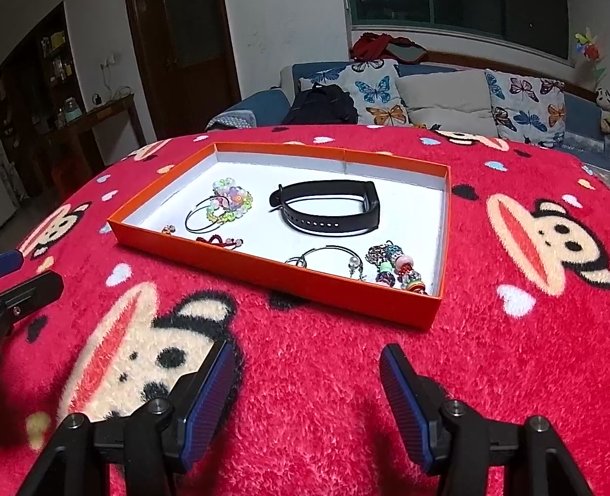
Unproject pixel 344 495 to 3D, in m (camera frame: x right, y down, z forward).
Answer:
(0.017, 0.106, 0.098)

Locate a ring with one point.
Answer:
(384,263)

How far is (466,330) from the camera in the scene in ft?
0.537

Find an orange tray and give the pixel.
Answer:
[273, 279]

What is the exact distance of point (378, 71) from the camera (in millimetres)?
1505

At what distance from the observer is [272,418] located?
0.132 m

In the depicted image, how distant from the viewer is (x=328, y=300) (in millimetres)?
187

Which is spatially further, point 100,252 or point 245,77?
point 245,77

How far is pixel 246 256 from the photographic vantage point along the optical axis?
7.47 inches

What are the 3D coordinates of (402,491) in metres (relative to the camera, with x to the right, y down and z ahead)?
(0.043, 0.105, 0.095)

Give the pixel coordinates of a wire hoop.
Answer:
[198,218]

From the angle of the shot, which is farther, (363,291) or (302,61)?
(302,61)

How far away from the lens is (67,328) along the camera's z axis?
0.189 metres

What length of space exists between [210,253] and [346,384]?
0.126 m

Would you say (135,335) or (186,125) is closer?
(135,335)

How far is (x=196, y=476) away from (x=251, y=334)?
3.59 inches

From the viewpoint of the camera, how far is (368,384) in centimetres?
14.5

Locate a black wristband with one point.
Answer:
[328,212]

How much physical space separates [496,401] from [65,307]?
33.5 centimetres

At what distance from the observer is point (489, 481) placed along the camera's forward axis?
0.088 meters

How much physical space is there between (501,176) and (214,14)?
232.4 cm
